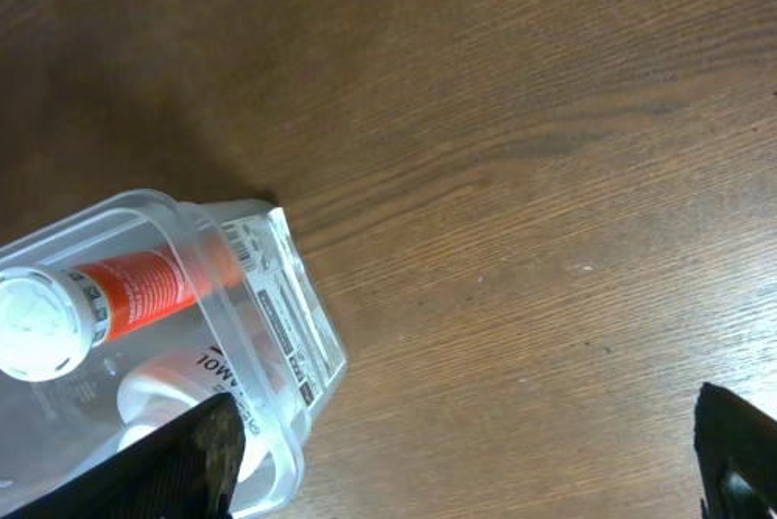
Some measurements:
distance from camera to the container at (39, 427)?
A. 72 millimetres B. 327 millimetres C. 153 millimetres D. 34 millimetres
B.

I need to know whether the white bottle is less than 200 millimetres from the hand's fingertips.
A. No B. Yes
B.

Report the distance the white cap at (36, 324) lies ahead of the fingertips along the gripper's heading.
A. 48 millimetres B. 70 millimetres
A.

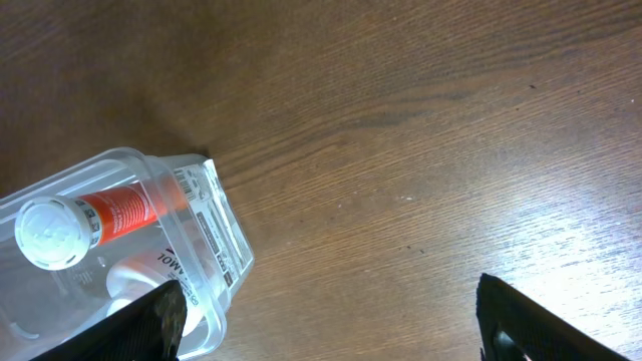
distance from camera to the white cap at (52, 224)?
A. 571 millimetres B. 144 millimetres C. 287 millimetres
B.

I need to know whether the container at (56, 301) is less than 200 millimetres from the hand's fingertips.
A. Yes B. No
B.

